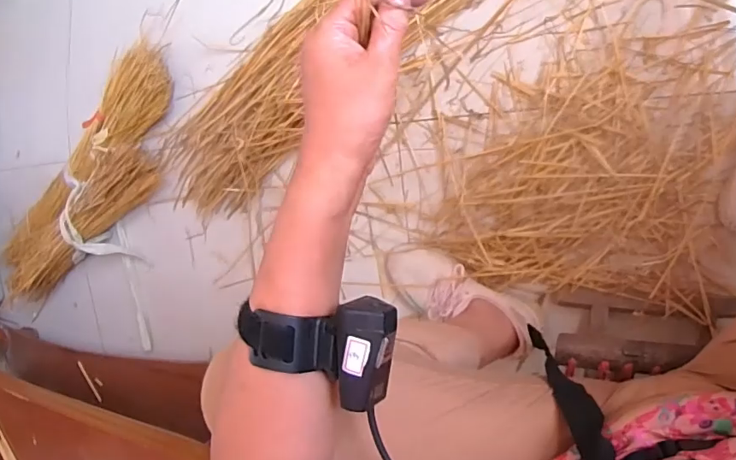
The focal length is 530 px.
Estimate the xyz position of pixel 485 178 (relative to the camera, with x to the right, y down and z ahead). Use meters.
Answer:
(0.156, -0.068, 0.687)

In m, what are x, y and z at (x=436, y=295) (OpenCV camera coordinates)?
(0.089, 0.087, 0.698)

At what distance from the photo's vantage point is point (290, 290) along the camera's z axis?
0.311 meters

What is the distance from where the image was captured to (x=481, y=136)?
2.269 ft

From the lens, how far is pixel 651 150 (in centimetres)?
59.5

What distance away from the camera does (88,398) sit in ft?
3.226

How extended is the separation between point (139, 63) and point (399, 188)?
0.507m

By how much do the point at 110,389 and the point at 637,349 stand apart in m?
0.972

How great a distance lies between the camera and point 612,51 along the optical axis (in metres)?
0.595

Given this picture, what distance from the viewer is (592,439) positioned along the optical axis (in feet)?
1.174

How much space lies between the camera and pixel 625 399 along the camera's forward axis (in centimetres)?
42.9

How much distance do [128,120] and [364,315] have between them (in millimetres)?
736

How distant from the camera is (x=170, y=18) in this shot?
0.870m

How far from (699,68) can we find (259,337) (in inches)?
24.21

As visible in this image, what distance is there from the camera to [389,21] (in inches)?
11.62

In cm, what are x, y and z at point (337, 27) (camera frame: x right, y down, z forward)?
(-2.1, -11.9, 30.0)
